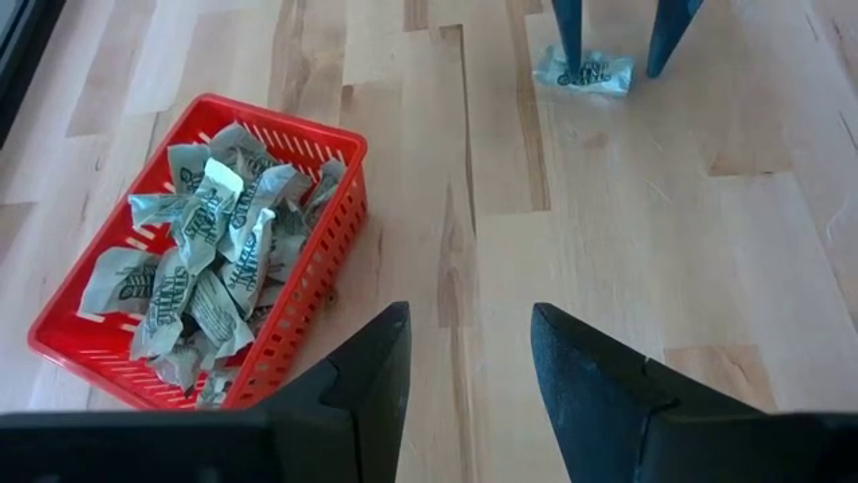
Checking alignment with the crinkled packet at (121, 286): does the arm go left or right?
For the crinkled packet at (121, 286), it's left.
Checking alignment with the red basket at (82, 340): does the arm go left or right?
For the red basket, it's left.
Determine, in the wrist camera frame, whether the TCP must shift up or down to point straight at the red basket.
Looks like down.
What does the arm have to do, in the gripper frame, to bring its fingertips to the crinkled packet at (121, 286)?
The gripper should go 16.3 cm to the left, 3.6 cm down and 9.4 cm forward.
